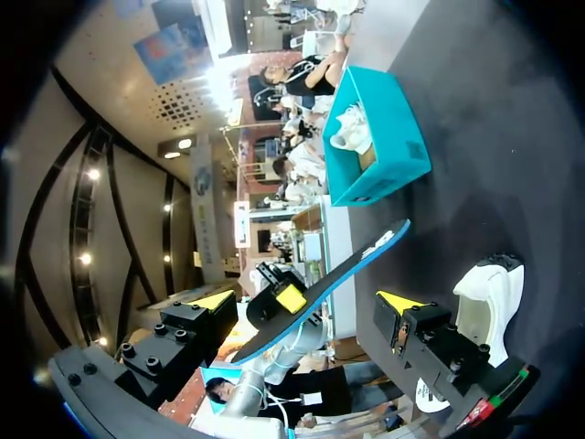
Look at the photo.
<question>I need to know which is nearer the camera, point (257, 215) or point (357, 296).</question>
<answer>point (357, 296)</answer>
<question>I'd like the distance from the camera to point (244, 256).</question>
<answer>22.0 feet</answer>
<question>In the actual world, point (428, 101) is how far from point (334, 349)?</question>
<answer>6.6 feet</answer>
<question>In this photo, does point (428, 101) lie less than 0.6 feet from the point the shot was taken from? Write 1 for yes and 0 for no.</question>
<answer>0</answer>
<question>Given point (417, 202) and point (334, 349), return the one farther from the camera.</question>
<answer>point (334, 349)</answer>
<question>What depth would a depth sensor at the camera report for point (249, 76)?</question>
<answer>13.6 feet</answer>
